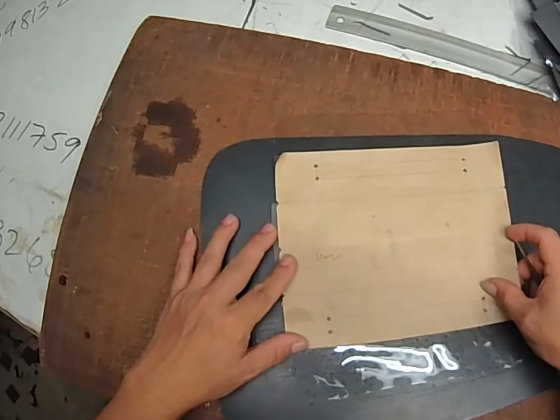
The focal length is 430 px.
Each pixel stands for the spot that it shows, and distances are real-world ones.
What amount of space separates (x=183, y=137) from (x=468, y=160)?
0.916ft

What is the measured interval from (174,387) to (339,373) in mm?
140

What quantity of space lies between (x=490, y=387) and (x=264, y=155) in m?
0.301

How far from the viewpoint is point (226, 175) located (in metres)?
0.403

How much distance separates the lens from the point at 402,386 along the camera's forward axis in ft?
1.119

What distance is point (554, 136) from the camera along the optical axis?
1.302ft

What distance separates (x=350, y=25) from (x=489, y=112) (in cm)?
19.0

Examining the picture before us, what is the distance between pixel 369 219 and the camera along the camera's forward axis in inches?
14.86

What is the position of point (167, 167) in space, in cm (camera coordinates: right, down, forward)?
(-11.1, -3.8, 40.7)

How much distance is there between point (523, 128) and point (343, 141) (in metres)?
0.200

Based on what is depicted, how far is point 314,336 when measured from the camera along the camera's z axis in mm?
359

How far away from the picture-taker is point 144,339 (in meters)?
0.365

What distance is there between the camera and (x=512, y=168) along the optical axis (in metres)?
0.391

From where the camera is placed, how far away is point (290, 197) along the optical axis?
1.272ft

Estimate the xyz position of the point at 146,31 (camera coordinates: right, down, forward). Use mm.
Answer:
(-163, -194, 448)

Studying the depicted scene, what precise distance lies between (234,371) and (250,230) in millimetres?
128

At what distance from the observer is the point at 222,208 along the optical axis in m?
0.393

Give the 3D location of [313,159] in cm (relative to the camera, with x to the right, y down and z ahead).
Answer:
(3.0, -4.6, 39.2)
